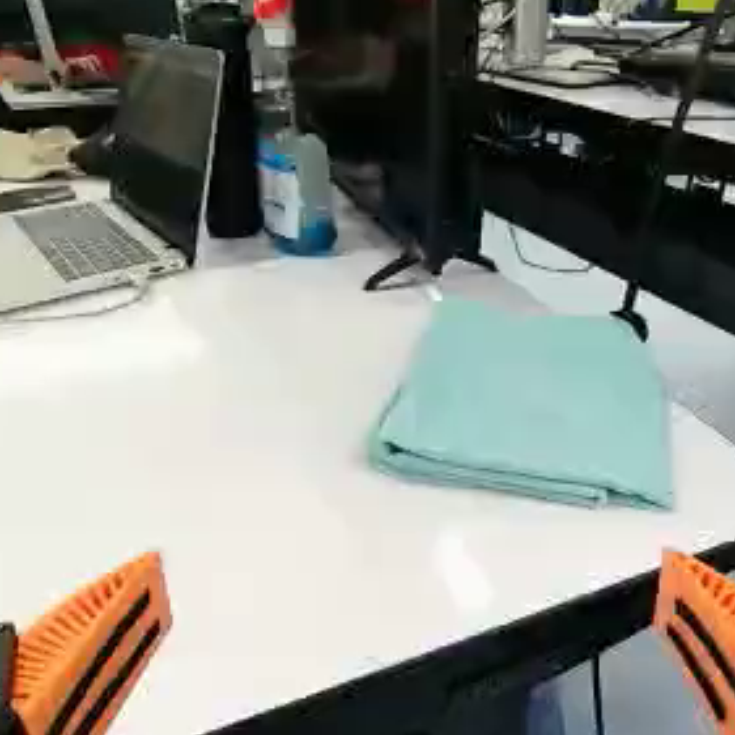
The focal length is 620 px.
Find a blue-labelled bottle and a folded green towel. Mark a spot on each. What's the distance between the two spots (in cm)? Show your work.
Blue-labelled bottle: at (291, 173), depth ≈ 68.7 cm
Folded green towel: at (532, 401), depth ≈ 45.3 cm
Difference in the image plane ≈ 33.9 cm
Depth difference = 68.7 − 45.3 = 23.4 cm
Total distance = √(difference in the image plane² + depth difference²) = √(33.9² + 23.4²) = 41.2 cm
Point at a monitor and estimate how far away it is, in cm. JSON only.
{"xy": [388, 37], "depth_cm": 56.6}
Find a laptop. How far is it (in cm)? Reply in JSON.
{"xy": [108, 213], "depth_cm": 83.0}
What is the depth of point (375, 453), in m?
0.409
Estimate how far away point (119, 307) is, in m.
0.619
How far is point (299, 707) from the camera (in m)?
0.276
